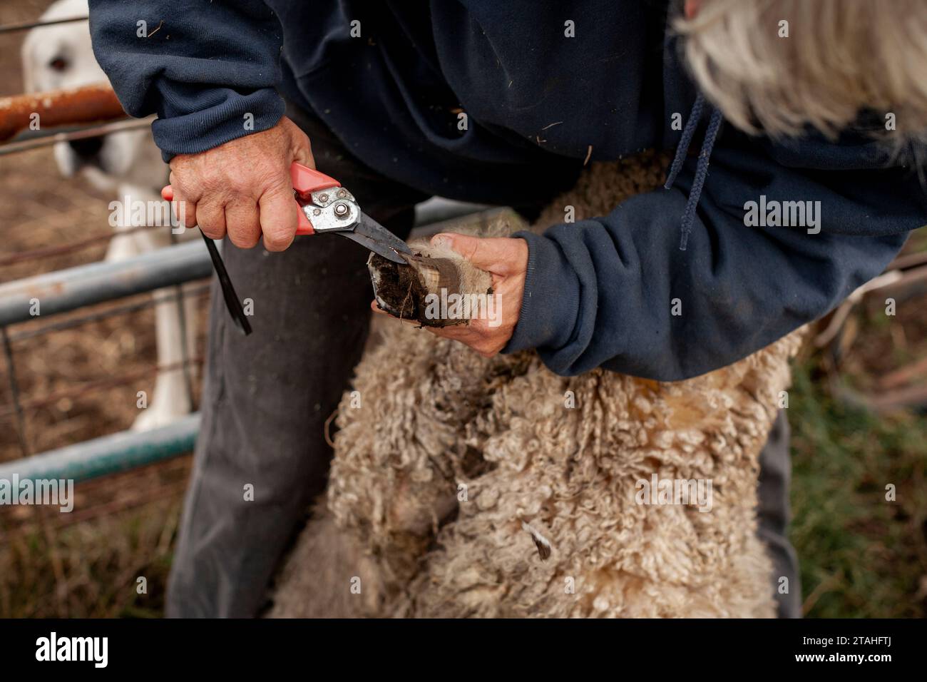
| lens-to-hoodie drawstring near (701, 161) distance | 94.1 centimetres |
| object width the gray trousers | 47.3 centimetres |
| length (the red shear handle near (300, 185)) | 13.0 centimetres |
| real length of the hoodie cuff near (217, 123) | 9.4 centimetres |
